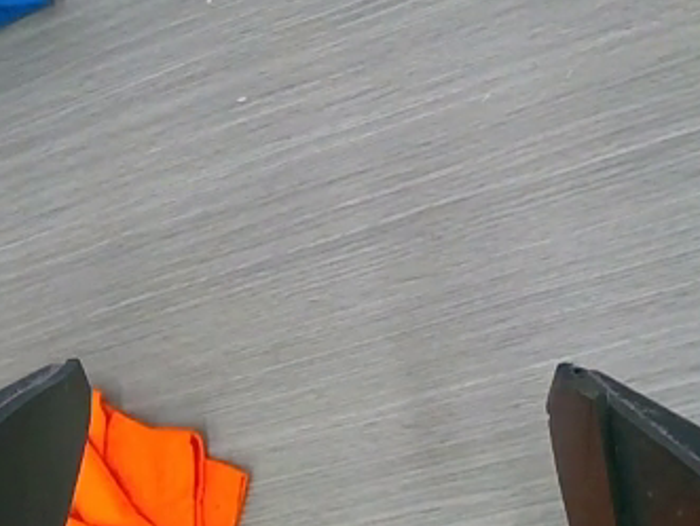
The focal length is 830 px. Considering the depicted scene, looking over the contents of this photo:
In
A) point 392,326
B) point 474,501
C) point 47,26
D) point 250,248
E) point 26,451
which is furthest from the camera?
point 47,26

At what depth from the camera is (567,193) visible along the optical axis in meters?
0.37

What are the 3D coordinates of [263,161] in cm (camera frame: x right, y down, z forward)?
(-4.4, -5.1, 41.7)

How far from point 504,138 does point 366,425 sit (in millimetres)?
146

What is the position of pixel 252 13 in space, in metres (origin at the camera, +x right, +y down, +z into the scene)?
(-0.051, -0.131, 0.439)

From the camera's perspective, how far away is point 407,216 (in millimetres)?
390

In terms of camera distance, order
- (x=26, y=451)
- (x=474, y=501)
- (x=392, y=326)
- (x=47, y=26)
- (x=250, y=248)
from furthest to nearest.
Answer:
(x=47, y=26)
(x=250, y=248)
(x=392, y=326)
(x=474, y=501)
(x=26, y=451)

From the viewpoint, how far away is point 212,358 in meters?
0.40

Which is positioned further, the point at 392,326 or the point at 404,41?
the point at 404,41

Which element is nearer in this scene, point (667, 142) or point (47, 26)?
point (667, 142)

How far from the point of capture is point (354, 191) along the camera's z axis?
1.313 ft

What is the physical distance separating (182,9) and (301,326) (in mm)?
191

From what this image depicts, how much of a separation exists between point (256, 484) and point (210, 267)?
109mm

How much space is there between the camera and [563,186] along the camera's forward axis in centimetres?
37.4

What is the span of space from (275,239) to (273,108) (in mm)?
69

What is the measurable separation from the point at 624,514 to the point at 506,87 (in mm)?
299

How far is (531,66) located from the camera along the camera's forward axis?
0.39 metres

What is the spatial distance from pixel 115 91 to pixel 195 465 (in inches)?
8.19

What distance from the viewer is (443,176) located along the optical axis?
1.280ft

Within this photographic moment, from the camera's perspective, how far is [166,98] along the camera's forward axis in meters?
0.44

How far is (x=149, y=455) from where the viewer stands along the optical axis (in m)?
0.39

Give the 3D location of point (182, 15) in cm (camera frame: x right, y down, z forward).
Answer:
(-9.1, -13.4, 45.1)

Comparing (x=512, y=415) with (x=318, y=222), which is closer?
(x=512, y=415)
